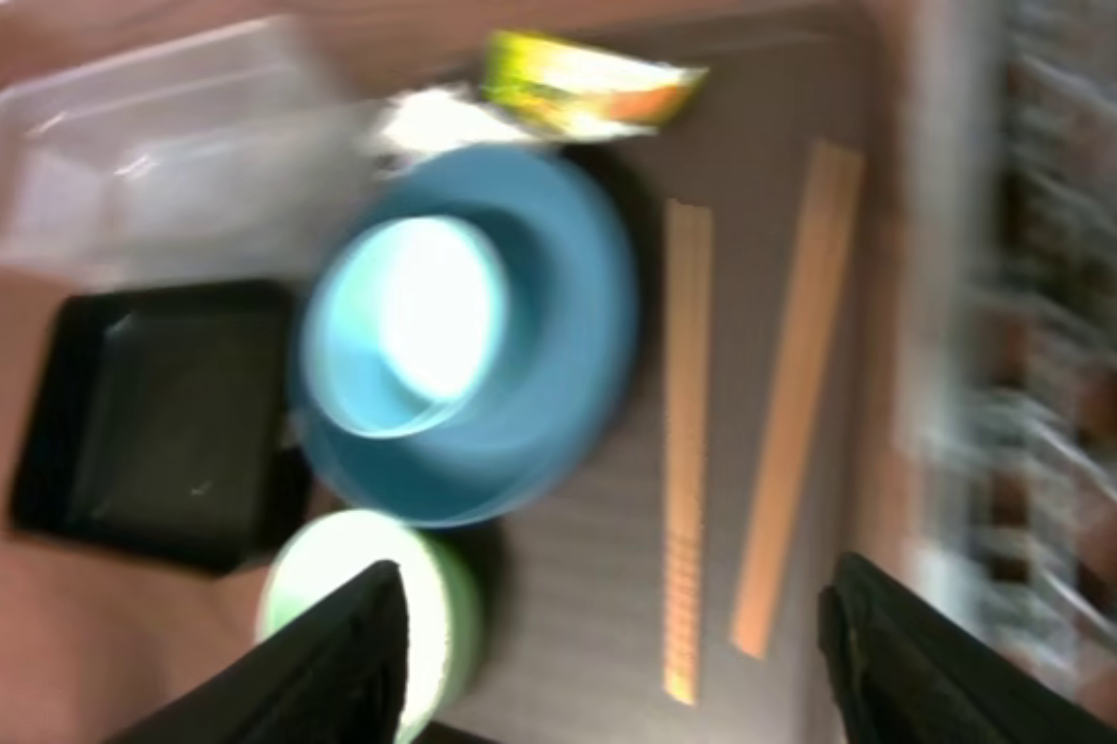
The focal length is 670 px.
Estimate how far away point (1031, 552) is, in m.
0.256
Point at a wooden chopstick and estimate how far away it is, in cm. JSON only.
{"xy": [828, 209], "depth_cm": 32.2}
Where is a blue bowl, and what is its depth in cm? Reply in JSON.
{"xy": [456, 474], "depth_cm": 35.8}
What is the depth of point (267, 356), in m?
0.463
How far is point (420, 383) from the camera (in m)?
0.392
